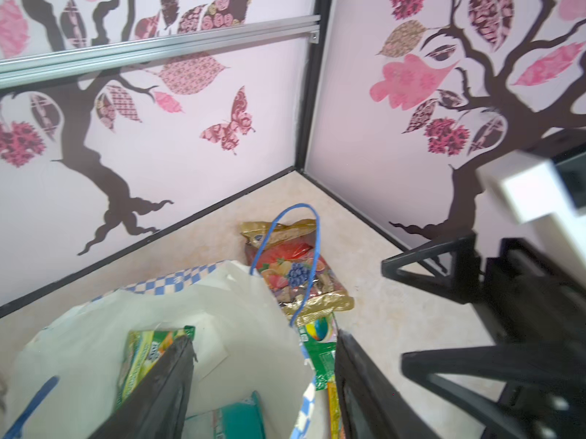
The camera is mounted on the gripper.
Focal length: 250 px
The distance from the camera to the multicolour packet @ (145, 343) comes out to 39.3 cm.
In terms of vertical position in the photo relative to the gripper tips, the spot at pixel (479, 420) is further down.
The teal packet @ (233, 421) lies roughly 40.6 cm from the fingertips.
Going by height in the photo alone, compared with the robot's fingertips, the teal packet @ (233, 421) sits lower.
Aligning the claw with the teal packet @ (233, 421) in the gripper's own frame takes 4.2 cm to the left and 37.6 cm down.
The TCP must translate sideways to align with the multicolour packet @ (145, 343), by 18.3 cm to the left.
